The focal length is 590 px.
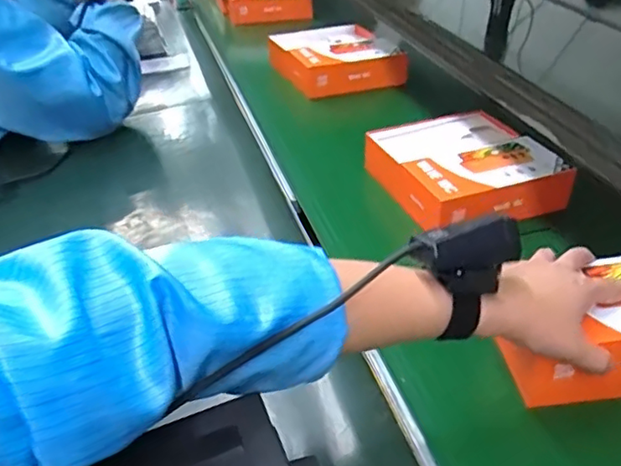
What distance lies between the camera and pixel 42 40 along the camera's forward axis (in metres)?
0.821

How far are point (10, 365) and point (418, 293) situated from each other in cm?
22.2

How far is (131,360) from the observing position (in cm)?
29.8

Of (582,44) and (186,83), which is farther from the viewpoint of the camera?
(582,44)

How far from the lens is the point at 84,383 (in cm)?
26.6

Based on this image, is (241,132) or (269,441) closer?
(269,441)

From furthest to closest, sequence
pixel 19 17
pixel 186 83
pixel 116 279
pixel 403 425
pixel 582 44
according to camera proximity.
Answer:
pixel 582 44
pixel 186 83
pixel 19 17
pixel 403 425
pixel 116 279

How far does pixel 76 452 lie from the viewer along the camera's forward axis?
0.267 meters

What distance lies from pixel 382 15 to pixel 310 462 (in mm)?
1296

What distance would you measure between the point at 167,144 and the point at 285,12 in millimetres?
615

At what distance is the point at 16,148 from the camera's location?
89.0cm

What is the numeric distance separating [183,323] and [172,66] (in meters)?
0.916

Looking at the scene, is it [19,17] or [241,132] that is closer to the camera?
[19,17]

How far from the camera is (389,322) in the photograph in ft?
1.203

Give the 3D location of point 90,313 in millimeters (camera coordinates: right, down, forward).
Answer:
(-107, 40, 294)

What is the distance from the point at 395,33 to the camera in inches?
57.43

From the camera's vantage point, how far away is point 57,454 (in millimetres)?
262

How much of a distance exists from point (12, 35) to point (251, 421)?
67.6 cm

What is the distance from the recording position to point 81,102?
0.851m

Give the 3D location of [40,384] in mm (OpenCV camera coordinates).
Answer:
(-113, 64, 254)

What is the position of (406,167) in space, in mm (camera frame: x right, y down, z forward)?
(116, -78, 697)

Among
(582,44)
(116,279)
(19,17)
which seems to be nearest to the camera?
(116,279)

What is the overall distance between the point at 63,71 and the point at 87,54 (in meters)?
0.064
